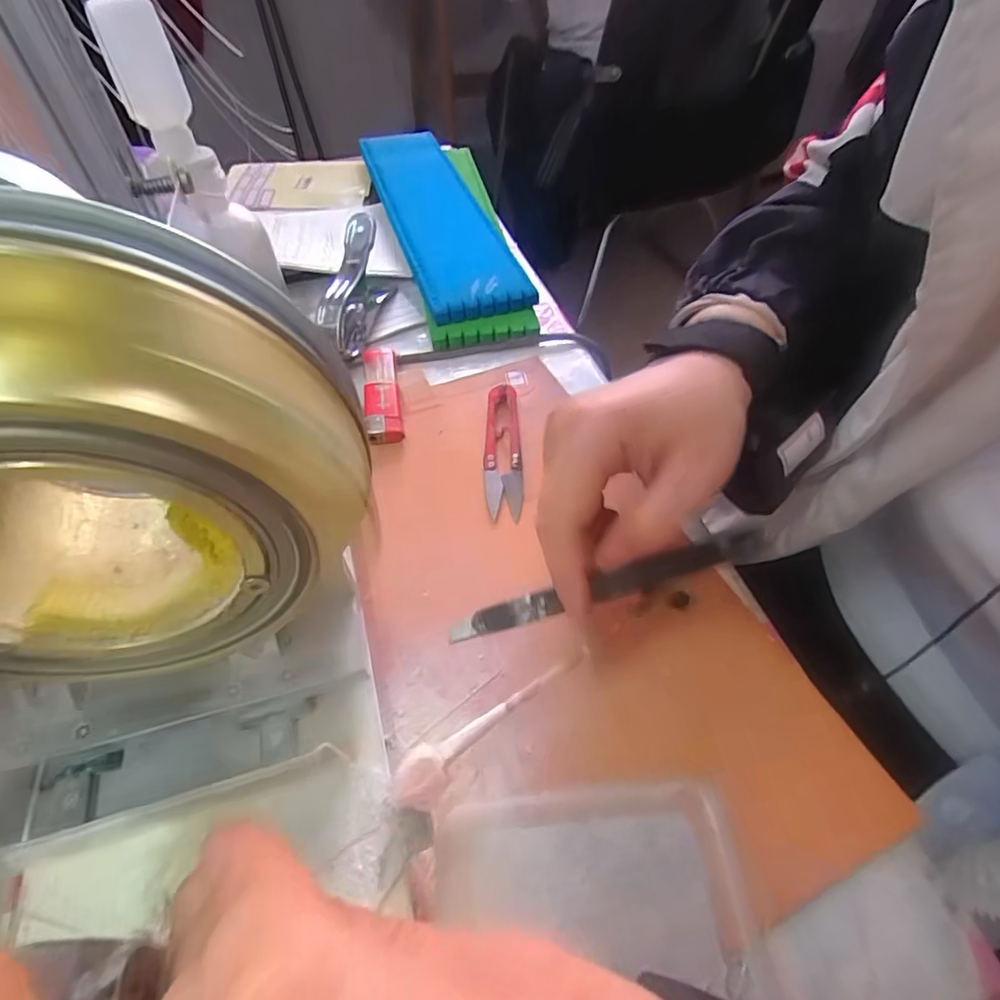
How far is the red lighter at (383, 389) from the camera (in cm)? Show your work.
Opposite edges: (376, 347), (387, 443)
Physical span parallel to the image plane: about 6.4 cm
Span in pixels = sqrt((387 - 376)^2 + (443 - 347)^2) = 97 px
Focal length: about 550 px
Depth = focal length * physical span / span in pixels = 550 * 6.4 / 97 = 36.3 cm
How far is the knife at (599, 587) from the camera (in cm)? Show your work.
Opposite edges: (450, 634), (757, 540)
Physical span parallel to the image plane: about 13.6 cm
Span in pixels = sqrt((757 - 450)^2 + (634 - 540)^2) = 321 px
Depth = focal length * physical span / span in pixels = 550 * 13.6 / 321 = 23.3 cm
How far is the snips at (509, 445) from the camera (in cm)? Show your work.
Opposite edges: (498, 385), (498, 520)
Physical span parallel to the image plane: about 8.2 cm
Span in pixels = 520 - 385 = 135 px
Depth = focal length * physical span / span in pixels = 550 * 8.2 / 135 = 33.4 cm
